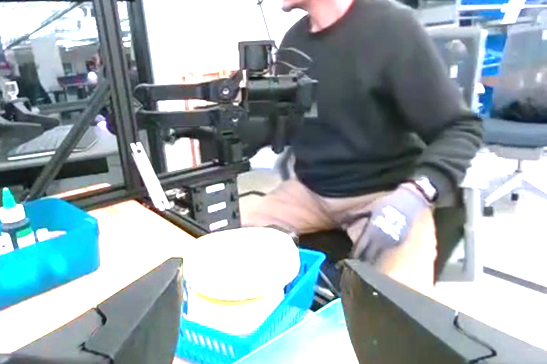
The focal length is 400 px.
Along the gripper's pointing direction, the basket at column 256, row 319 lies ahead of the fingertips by 18 centimeters.
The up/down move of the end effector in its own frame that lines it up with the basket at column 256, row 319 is 14 centimeters down.
